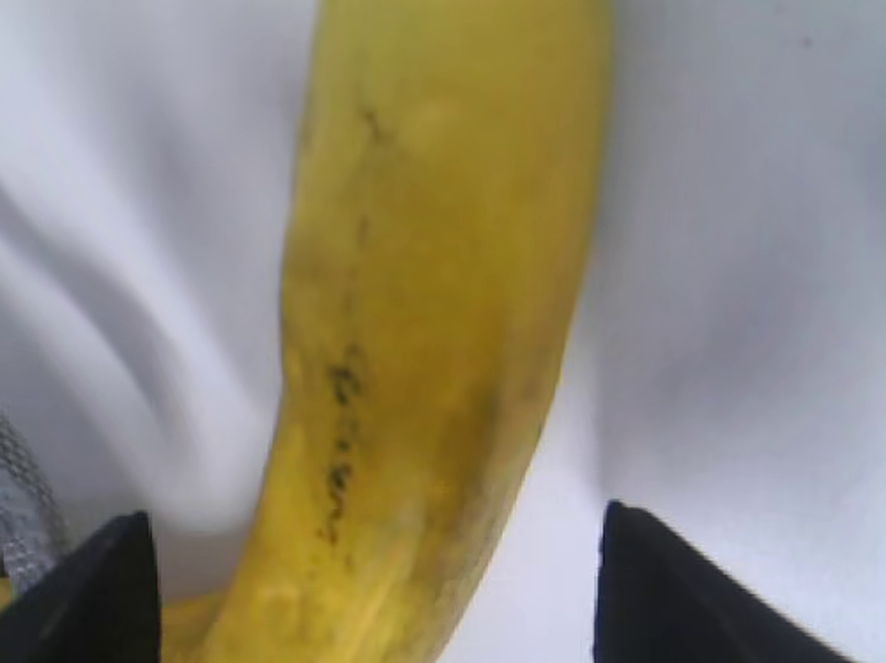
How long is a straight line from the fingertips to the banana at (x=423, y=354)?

3.5 centimeters

